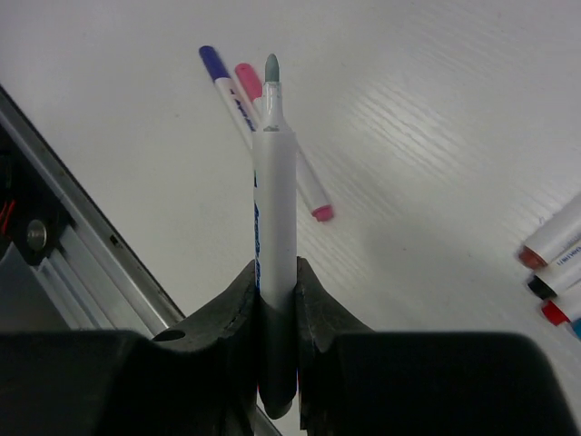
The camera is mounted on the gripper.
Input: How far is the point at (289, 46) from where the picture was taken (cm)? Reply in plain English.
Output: The camera is separated from the point at (289, 46) by 23.8 cm.
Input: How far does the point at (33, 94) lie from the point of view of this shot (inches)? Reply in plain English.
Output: The point at (33, 94) sits 14.2 in from the camera.
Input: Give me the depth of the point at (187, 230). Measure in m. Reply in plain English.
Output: The camera is separated from the point at (187, 230) by 0.275 m.
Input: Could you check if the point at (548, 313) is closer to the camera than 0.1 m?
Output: No
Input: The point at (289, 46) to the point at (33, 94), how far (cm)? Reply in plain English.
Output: Straight-line distance, the point at (289, 46) to the point at (33, 94): 28.9 cm.
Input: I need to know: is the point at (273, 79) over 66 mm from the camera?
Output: Yes
